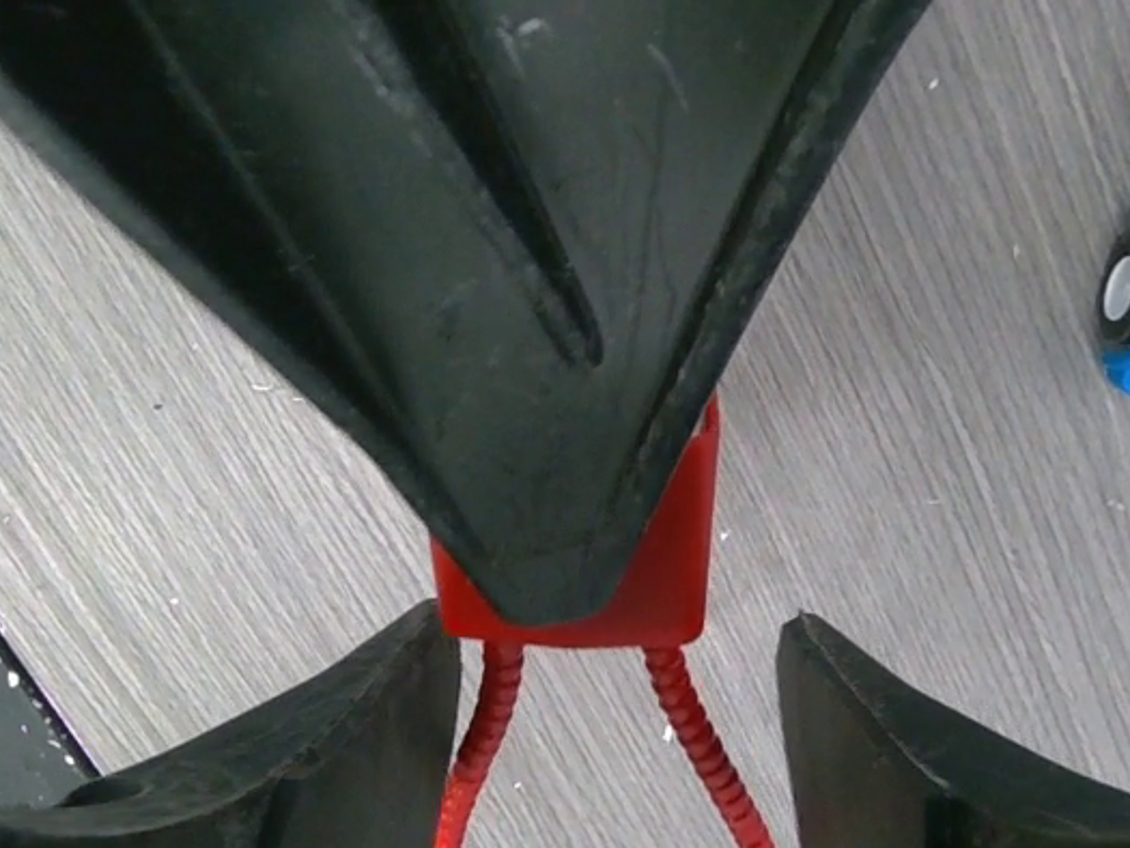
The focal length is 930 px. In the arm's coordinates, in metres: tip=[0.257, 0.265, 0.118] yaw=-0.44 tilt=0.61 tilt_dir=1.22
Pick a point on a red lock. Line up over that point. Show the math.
Red lock: at (653, 614)
Where the gripper would land: (650, 473)
Error right in the image ≈ 0.007 m
Error up in the image ≈ 0.016 m, ignoring height (the point only appears below the landing spot because of the viewpoint)
Image right, in the arm's axes = (cos(yaw), sin(yaw)) = (cos(-0.44), sin(-0.44)) = (0.905, -0.426)
Image up, in the arm's axes = (-sin(yaw), cos(yaw)) = (0.426, 0.905)
Move = error right × image right + error up × image up = 0.007 × (0.905, -0.426) + 0.016 × (0.426, 0.905) = (0.013, 0.011) m
Target = tip + move = (0.257, 0.265) + (0.013, 0.011) = (0.270, 0.276) m
Distance to move = √(0.013² + 0.011²) = 0.017 m
Lined up already (within 0.02 m)? 0.017 < 0.02, so yes
